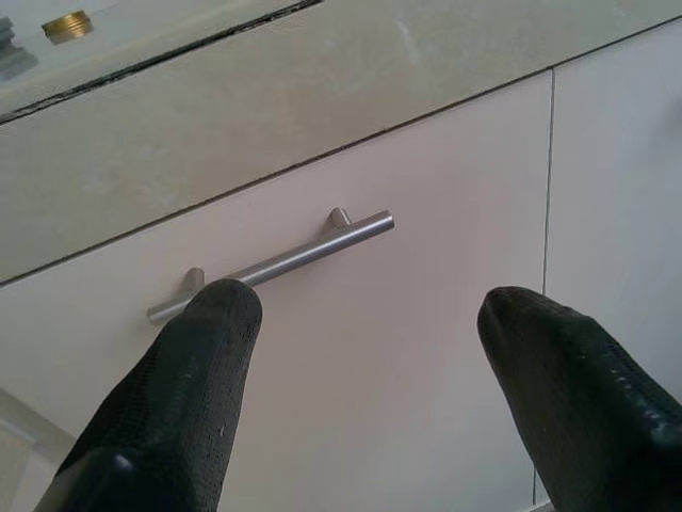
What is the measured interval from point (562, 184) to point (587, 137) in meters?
0.035

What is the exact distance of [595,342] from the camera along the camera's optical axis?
6.8 cm

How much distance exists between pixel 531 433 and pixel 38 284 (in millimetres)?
242

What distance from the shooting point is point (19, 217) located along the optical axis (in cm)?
19.7

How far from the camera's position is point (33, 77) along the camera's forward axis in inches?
6.61

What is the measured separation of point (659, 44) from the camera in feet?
0.823

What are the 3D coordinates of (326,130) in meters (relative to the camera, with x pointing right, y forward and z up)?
(-0.008, 0.213, 0.061)

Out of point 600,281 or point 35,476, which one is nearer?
point 35,476

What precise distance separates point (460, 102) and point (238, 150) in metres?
0.119

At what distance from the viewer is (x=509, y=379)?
0.090m

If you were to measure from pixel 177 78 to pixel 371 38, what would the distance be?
0.085m

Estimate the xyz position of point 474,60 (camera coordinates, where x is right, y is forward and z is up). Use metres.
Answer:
(0.065, 0.212, 0.096)

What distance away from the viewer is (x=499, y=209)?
29.7 centimetres

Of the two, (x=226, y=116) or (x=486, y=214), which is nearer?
(x=226, y=116)

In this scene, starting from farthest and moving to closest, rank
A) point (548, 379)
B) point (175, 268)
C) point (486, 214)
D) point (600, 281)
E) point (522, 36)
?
point (600, 281), point (486, 214), point (175, 268), point (522, 36), point (548, 379)

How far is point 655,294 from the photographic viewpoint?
41.8 centimetres

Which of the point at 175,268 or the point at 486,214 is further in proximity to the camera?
the point at 486,214

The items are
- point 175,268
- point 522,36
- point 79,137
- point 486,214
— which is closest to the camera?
point 79,137

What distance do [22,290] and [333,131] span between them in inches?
7.09

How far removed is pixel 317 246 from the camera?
229mm

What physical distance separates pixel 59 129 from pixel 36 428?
222 mm

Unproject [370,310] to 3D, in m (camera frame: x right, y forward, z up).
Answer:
(0.020, 0.316, -0.040)

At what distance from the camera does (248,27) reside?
0.581 feet
